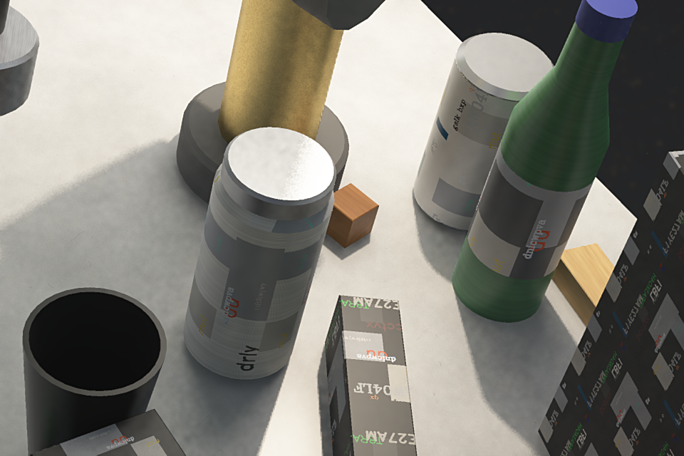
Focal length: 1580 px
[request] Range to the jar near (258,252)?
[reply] 843mm
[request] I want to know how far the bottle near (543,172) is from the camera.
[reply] 914mm
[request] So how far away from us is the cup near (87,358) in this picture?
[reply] 832mm
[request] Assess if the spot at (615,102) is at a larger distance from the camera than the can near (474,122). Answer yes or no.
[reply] Yes
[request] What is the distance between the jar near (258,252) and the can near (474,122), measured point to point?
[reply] 209mm
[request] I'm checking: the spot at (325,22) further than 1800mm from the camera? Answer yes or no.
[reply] No
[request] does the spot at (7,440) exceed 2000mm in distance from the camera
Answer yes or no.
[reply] No
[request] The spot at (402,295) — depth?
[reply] 1000mm
